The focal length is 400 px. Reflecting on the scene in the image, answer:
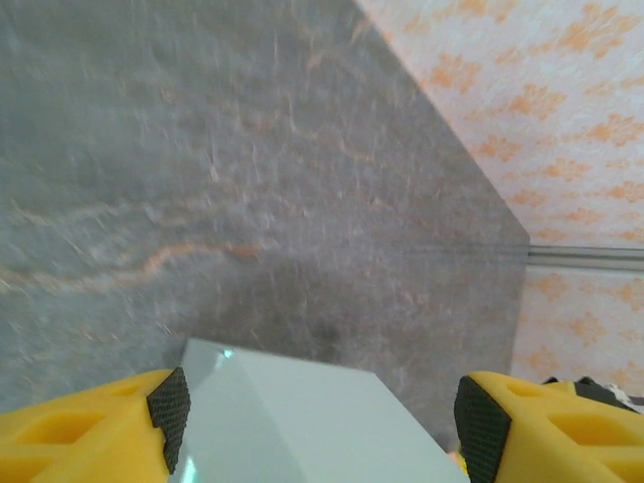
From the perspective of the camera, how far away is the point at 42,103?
0.613ft

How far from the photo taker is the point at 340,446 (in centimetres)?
19.9

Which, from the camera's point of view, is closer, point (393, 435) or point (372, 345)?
point (393, 435)

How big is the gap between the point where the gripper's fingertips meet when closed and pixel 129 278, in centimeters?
16.4

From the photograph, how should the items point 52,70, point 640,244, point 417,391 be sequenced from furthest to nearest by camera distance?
point 640,244, point 417,391, point 52,70

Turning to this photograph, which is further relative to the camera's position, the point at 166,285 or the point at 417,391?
the point at 417,391

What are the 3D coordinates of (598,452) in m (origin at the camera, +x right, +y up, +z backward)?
(0.041, -0.031, -0.058)

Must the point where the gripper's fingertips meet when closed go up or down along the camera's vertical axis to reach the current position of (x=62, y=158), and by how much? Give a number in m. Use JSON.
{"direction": "up", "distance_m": 0.076}

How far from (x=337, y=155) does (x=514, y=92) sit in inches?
8.72

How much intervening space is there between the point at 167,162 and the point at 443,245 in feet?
1.161

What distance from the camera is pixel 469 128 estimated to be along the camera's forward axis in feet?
1.606

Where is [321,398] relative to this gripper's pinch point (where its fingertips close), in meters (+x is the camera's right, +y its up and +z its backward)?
(0.001, -0.057, -0.137)

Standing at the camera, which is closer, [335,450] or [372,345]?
[335,450]

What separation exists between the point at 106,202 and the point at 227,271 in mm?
86

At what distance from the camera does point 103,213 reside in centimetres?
20.8

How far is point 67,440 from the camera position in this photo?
0.234ft

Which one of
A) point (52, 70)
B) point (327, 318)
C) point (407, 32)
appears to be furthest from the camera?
point (407, 32)

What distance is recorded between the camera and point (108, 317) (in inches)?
8.30

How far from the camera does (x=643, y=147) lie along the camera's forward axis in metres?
0.438

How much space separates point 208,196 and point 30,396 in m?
0.139

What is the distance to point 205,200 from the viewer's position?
251 millimetres

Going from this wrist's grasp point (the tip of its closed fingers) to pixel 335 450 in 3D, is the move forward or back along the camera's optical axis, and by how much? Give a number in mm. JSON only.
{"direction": "forward", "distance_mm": 100}

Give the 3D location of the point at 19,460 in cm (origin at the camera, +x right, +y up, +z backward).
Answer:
(-4.4, -3.2, -5.8)

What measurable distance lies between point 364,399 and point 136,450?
211mm

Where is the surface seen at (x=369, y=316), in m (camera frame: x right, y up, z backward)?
(0.050, -0.071, -0.379)

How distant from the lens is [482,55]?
382 mm

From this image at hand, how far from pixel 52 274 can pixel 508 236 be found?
64.1 centimetres
